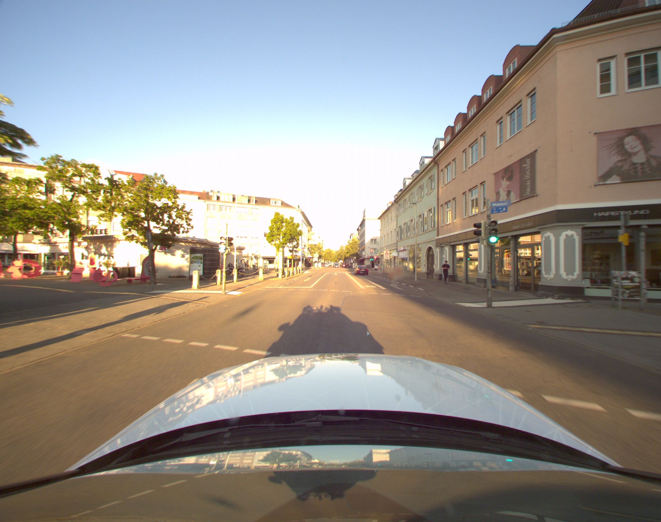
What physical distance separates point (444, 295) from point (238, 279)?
1708 cm

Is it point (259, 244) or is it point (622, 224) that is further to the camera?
point (259, 244)

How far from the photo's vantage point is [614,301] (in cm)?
978

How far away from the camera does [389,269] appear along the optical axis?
43.6 m

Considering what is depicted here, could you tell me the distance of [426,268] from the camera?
26.2 meters

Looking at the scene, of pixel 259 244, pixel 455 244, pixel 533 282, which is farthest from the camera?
pixel 259 244

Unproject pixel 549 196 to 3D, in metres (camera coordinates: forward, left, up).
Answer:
(10.88, -9.44, 2.72)

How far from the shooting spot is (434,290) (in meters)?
14.3

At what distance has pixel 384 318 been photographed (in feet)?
22.4

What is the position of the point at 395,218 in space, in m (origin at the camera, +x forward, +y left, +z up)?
(38.95, -9.59, 6.36)

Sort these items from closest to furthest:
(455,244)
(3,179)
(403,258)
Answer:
(3,179), (455,244), (403,258)

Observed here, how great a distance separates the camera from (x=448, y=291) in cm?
1361

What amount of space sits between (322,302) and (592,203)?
1158cm

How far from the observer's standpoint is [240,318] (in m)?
6.97

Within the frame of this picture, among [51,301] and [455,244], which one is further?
[455,244]

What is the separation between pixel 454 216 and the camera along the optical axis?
19.9m

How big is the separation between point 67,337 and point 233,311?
12.2 ft

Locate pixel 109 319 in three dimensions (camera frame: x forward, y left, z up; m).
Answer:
(6.98, 6.36, -1.67)

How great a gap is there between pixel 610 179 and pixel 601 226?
5.99 ft

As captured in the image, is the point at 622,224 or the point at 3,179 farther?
the point at 622,224

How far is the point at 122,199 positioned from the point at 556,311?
2470 centimetres

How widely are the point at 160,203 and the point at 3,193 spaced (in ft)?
41.4

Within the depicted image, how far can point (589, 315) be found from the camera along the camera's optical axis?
726 cm
